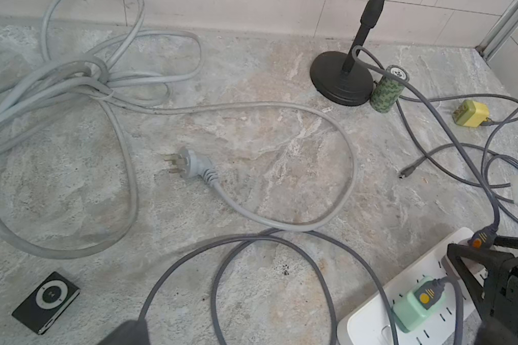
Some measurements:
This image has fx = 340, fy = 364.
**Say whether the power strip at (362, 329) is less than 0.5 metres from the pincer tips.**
Yes

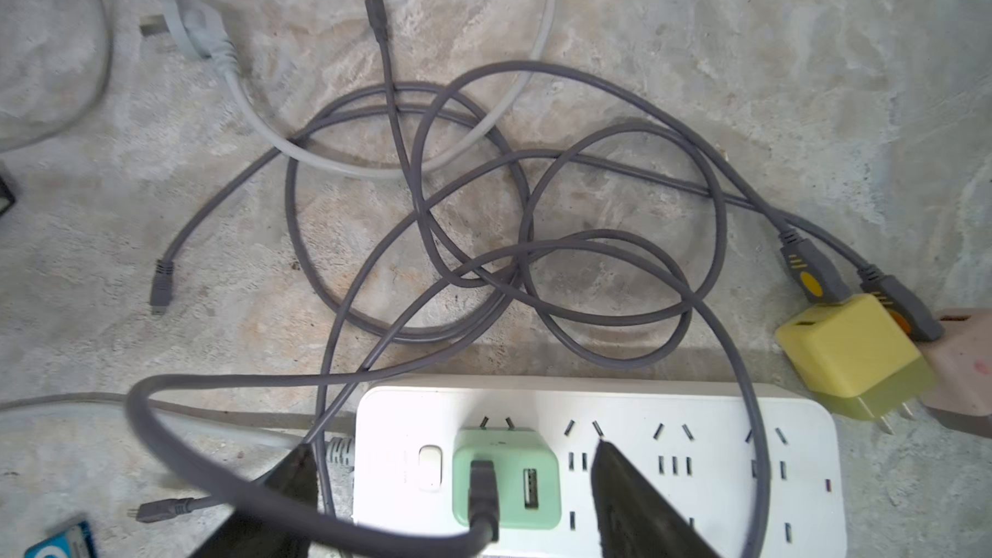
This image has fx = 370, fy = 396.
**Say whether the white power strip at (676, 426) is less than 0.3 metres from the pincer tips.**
Yes

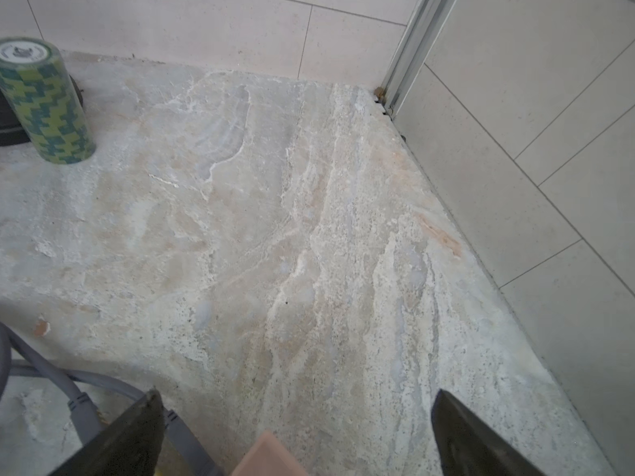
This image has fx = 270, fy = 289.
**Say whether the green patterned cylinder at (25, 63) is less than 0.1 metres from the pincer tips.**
No

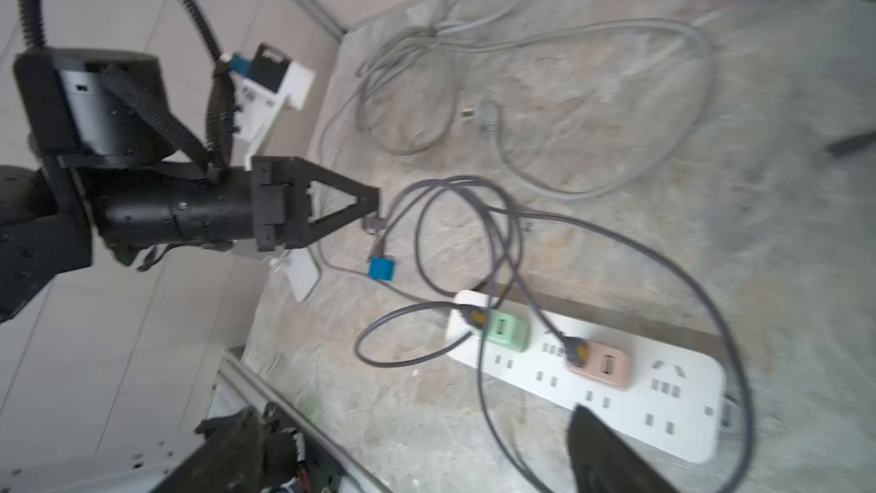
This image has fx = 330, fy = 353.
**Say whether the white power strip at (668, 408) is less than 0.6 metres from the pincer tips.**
Yes

